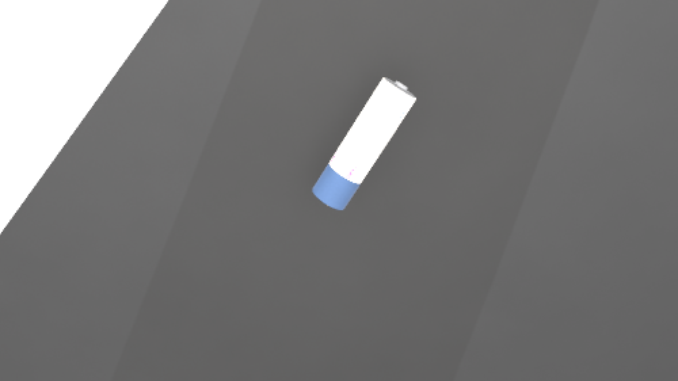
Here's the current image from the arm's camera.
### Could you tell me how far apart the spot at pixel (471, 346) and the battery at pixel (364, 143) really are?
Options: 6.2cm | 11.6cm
11.6cm

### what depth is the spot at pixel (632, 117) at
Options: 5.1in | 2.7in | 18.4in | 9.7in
9.7in

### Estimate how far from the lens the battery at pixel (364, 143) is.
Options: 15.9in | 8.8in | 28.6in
8.8in

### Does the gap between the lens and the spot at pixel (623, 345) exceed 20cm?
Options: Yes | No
Yes

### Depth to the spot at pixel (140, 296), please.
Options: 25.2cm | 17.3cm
25.2cm

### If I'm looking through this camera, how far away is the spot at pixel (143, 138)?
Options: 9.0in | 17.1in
9.0in

